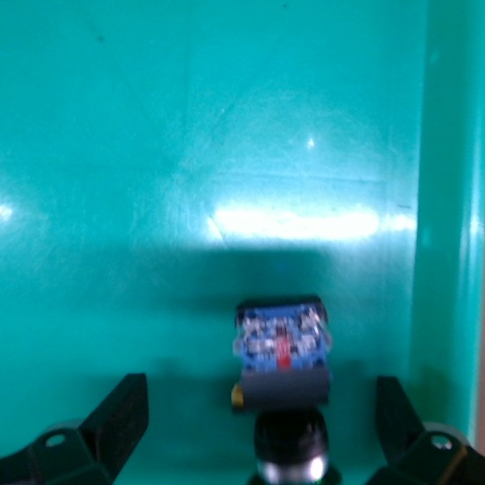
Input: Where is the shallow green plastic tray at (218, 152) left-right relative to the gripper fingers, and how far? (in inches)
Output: 0.8 inches left, approximately.
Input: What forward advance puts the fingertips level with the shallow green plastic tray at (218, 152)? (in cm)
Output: Roughly 2.2 centimetres ahead of the tips.
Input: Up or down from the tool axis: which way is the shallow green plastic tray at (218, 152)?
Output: Go up.
